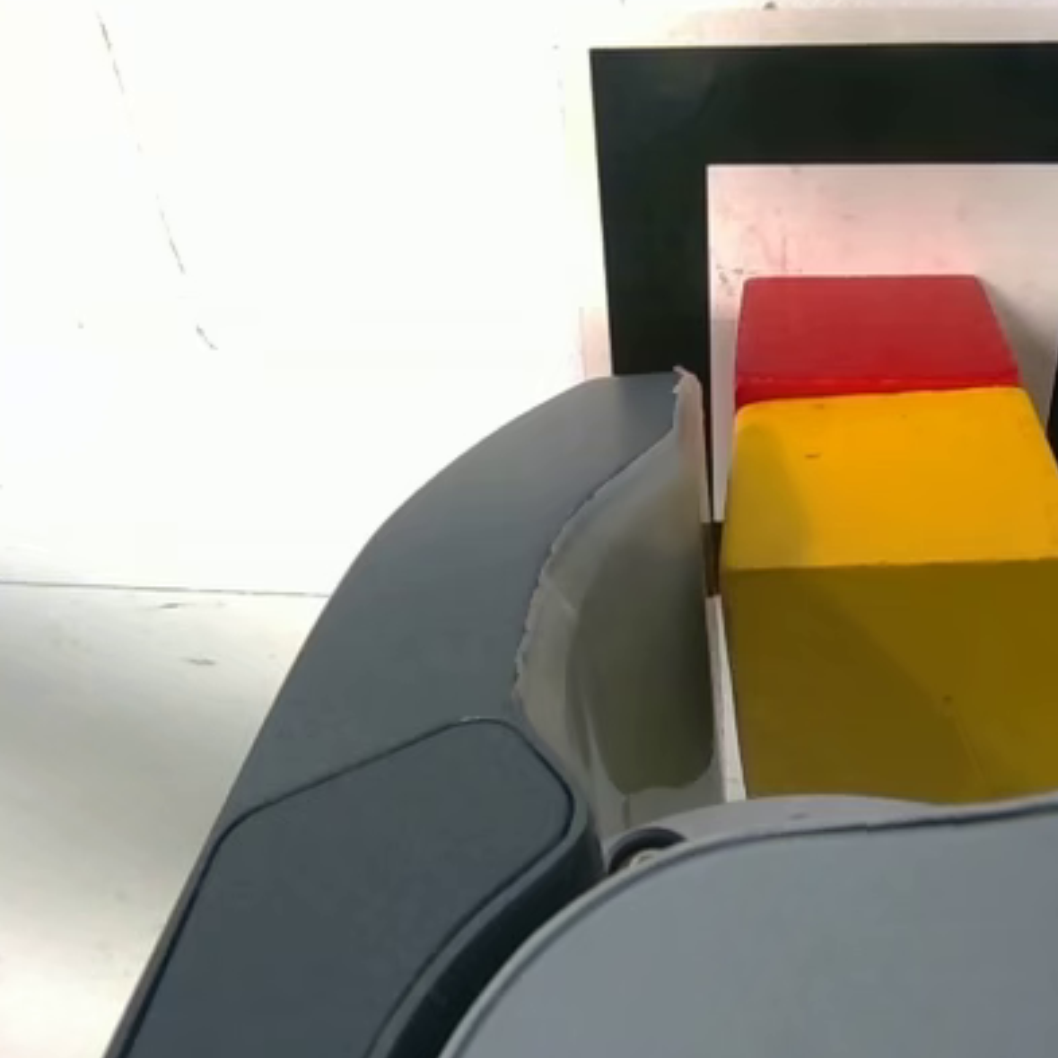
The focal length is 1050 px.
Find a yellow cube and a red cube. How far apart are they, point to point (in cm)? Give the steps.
Yellow cube: at (905, 553), depth ≈ 11.7 cm
Red cube: at (817, 337), depth ≈ 15.9 cm
Offset in the image plane ≈ 3.0 cm
Depth offset = 15.9 - 11.7 = 4.2 cm
Straight-line distance = √(offset in the image plane² + depth offset²) = √(3.0² + 4.2²) = 5.2 cm
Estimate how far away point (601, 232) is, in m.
0.180
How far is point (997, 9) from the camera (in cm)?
15.6
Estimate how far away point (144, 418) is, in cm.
20.8
